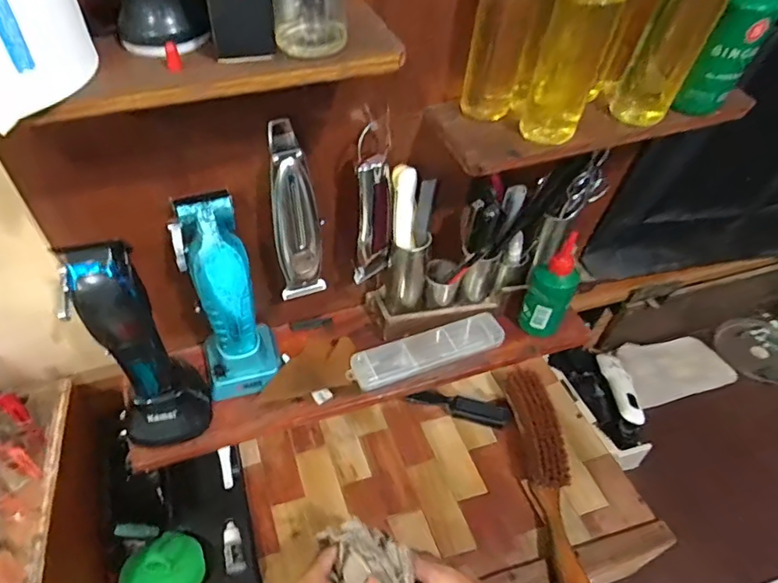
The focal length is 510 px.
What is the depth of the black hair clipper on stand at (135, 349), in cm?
40.6
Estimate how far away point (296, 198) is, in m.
0.405
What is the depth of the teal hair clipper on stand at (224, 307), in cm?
43.6
